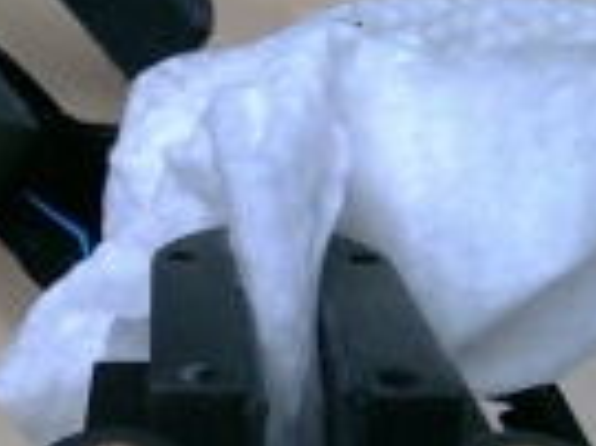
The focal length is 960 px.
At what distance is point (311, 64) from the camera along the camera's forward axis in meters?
0.10

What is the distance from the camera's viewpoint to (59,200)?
15.4 centimetres

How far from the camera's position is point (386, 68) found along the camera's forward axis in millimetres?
107

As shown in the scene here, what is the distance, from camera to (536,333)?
0.11 metres

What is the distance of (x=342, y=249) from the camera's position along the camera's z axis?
0.10 m

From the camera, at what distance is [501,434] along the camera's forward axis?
7.4 cm

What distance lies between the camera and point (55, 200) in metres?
0.15

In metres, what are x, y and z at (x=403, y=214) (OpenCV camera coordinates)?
(0.011, -0.001, 0.103)

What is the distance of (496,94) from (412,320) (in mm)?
34

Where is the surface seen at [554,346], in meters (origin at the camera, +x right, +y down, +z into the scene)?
(0.029, 0.014, 0.116)

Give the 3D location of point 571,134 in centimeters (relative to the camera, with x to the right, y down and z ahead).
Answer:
(2.9, -0.9, 10.7)

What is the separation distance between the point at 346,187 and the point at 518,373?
0.03 metres

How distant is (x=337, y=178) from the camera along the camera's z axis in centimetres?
9.8

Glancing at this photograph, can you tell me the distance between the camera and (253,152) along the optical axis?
0.09 metres

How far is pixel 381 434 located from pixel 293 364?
1.6 centimetres

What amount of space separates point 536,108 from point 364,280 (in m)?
0.03
